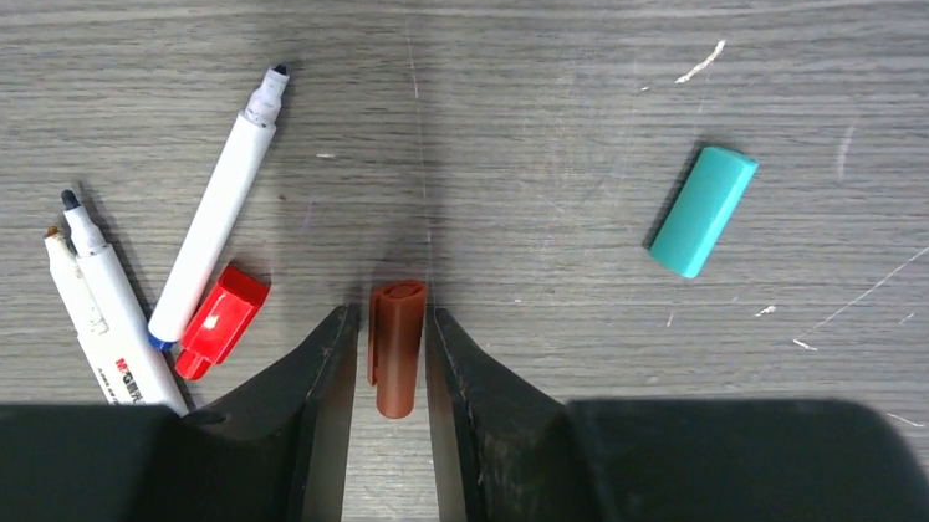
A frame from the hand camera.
How far away from the viewer does the red cap at (219, 320) sit in inches? Round it. Leave out the unit.

5

For the log: distance between the teal cap at (702, 210) and the red cap at (219, 320) in inches? Round it. Leave out the unit.

5

I'm wondering whether the brown cap at (397, 347) is less wide than 1 in.

Yep.

